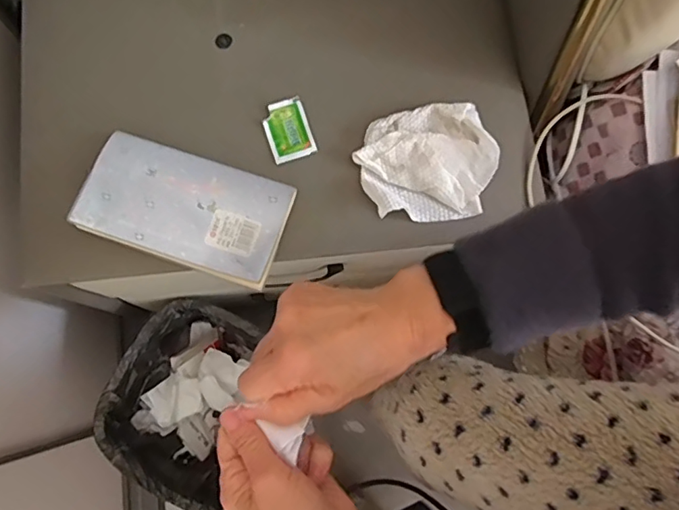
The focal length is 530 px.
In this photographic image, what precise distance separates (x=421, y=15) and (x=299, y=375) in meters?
0.397

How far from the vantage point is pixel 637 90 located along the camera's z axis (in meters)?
0.527

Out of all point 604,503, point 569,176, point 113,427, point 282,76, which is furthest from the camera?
point 113,427

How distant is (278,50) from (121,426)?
1.591 ft

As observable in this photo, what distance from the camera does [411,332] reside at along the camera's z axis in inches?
12.54

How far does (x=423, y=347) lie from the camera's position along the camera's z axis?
0.322 m

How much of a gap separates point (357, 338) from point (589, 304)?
0.420ft

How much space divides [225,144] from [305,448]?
279mm

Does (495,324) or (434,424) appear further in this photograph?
(434,424)

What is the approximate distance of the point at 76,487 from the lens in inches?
35.64

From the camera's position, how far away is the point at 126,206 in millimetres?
446

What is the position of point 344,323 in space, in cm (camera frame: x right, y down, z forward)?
(0.2, 4.1, 32.2)

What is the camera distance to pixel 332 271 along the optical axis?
58.0cm

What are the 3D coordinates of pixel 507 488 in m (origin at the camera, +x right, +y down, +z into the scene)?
(0.134, 0.187, 0.441)

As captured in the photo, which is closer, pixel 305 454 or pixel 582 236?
pixel 582 236

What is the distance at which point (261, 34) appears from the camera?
0.520 meters

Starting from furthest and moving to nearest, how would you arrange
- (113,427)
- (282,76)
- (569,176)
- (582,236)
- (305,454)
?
1. (113,427)
2. (569,176)
3. (282,76)
4. (305,454)
5. (582,236)

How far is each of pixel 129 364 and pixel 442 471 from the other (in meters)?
0.396

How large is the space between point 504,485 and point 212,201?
13.18 inches

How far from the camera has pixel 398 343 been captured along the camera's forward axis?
0.319m

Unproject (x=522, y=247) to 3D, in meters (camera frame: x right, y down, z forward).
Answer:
(0.100, -0.004, 0.303)

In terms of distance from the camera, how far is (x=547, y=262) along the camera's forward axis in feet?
0.983

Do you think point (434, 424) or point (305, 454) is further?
point (434, 424)
